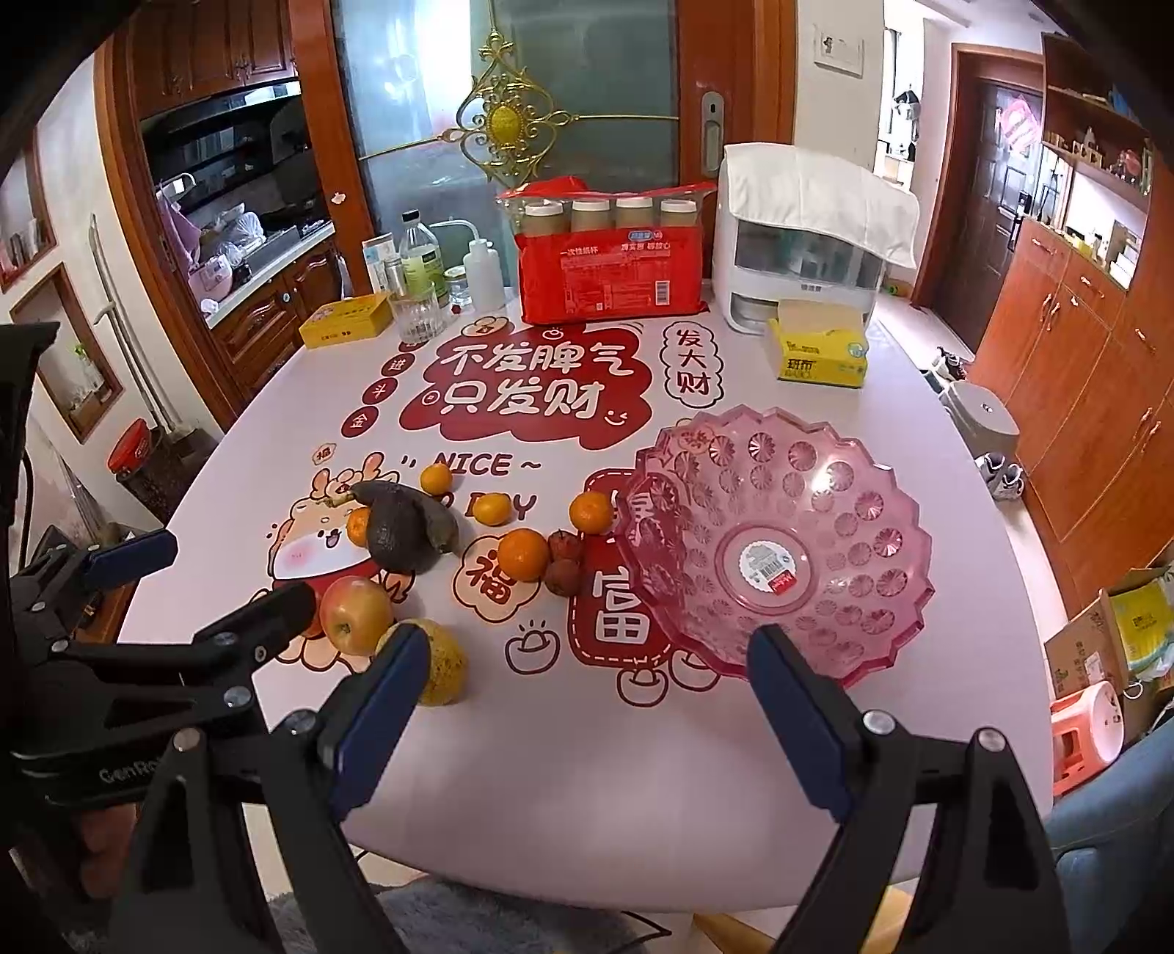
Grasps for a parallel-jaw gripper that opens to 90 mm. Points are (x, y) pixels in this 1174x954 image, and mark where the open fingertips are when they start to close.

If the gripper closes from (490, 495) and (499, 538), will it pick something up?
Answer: Yes

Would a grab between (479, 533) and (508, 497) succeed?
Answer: Yes

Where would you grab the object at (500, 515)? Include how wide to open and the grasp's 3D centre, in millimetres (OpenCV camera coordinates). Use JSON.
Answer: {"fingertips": [[479, 492], [511, 542]], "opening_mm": 72, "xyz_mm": [-90, 11, 422]}

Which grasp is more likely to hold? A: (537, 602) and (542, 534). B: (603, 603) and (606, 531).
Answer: A

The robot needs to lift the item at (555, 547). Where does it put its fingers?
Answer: [[519, 600], [575, 529]]

